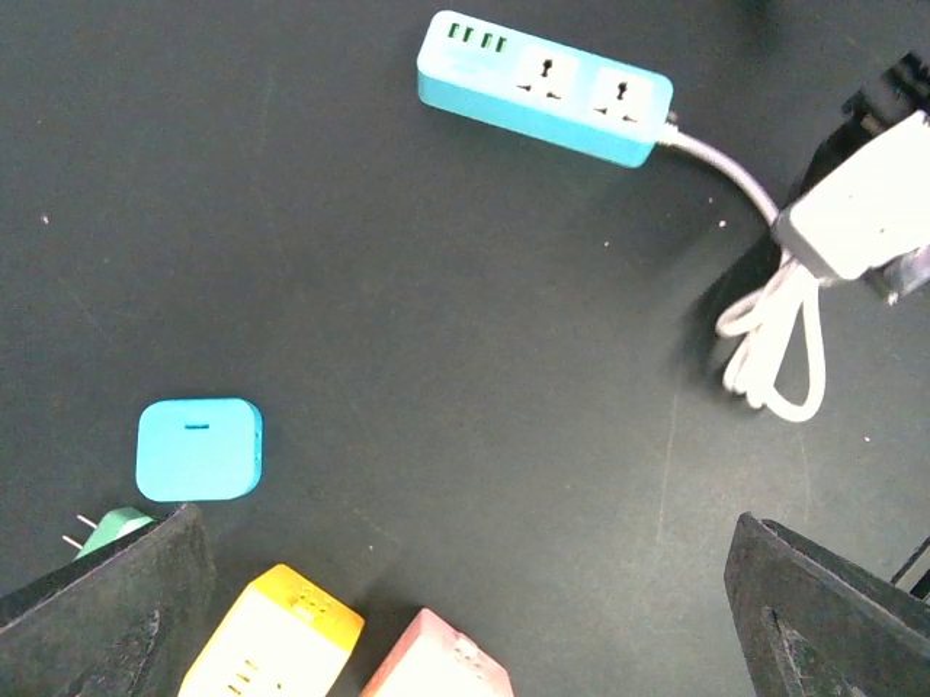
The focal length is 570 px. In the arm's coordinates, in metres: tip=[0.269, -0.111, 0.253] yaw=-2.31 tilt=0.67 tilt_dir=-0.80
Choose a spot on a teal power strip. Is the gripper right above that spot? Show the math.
Teal power strip: pixel (499, 76)
Spot straight below the gripper: (450, 500)
Gap right in the picture ≈ 0.026 m
Gap up in the picture ≈ 0.255 m
Picture right, in the arm's axes = (cos(yaw), sin(yaw)) = (cos(-2.31), sin(-2.31)) = (-0.674, -0.739)
Picture up, in the arm's axes = (-sin(yaw), cos(yaw)) = (0.739, -0.674)
Move = gap right · picture right + gap up · picture up = 0.026 · (-0.674, -0.739) + 0.255 · (0.739, -0.674) = (0.171, -0.191) m
Goal = tip + move = (0.269, -0.111) + (0.171, -0.191) = (0.440, -0.302) m
Length of the move = √(0.171² + (-0.191)²) = 0.256 m
Lined up (within 0.02 m)? 0.256 ≥ 0.02, so no
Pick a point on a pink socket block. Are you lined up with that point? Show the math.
Pink socket block: pixel (433, 661)
Spot straight below the gripper: (450, 500)
Gap right in the picture ≈ -0.008 m
Gap up in the picture ≈ -0.072 m
Picture right, in the arm's axes = (cos(yaw), sin(yaw)) = (cos(-2.31), sin(-2.31)) = (-0.674, -0.739)
Picture up, in the arm's axes = (-sin(yaw), cos(yaw)) = (0.739, -0.674)
Move = gap right · picture right + gap up · picture up = -0.008 · (-0.674, -0.739) + (-0.072) · (0.739, -0.674) = (-0.048, 0.054) m
Goal = tip + move = (0.269, -0.111) + (-0.048, 0.054) = (0.221, -0.057) m
Length of the move = √((-0.048)² + 0.054²) = 0.072 m
Lined up (within 0.02 m)? 0.072 ≥ 0.02, so no
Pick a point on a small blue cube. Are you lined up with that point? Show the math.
Small blue cube: pixel (198, 453)
Spot straight below the gripper: (450, 500)
Gap right in the picture ≈ -0.142 m
Gap up in the picture ≈ 0.024 m
Picture right, in the arm's axes = (cos(yaw), sin(yaw)) = (cos(-2.31), sin(-2.31)) = (-0.674, -0.739)
Picture up, in the arm's axes = (-sin(yaw), cos(yaw)) = (0.739, -0.674)
Move = gap right · picture right + gap up · picture up = -0.142 · (-0.674, -0.739) + 0.024 · (0.739, -0.674) = (0.113, 0.089) m
Goal = tip + move = (0.269, -0.111) + (0.113, 0.089) = (0.382, -0.022) m
Length of the move = √(0.113² + 0.089²) = 0.144 m
Lined up (within 0.02 m)? 0.144 ≥ 0.02, so no
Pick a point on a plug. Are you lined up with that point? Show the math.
Plug: pixel (118, 519)
Spot straight below the gripper: (450, 500)
Gap right in the picture ≈ -0.178 m
Gap up in the picture ≈ -0.012 m
Picture right, in the arm's axes = (cos(yaw), sin(yaw)) = (cos(-2.31), sin(-2.31)) = (-0.674, -0.739)
Picture up, in the arm's axes = (-sin(yaw), cos(yaw)) = (0.739, -0.674)
Move = gap right · picture right + gap up · picture up = -0.178 · (-0.674, -0.739) + (-0.012) · (0.739, -0.674) = (0.111, 0.140) m
Goal = tip + move = (0.269, -0.111) + (0.111, 0.140) = (0.380, 0.029) m
Length of the move = √(0.111² + 0.140²) = 0.179 m
Lined up (within 0.02 m)? 0.179 ≥ 0.02, so no
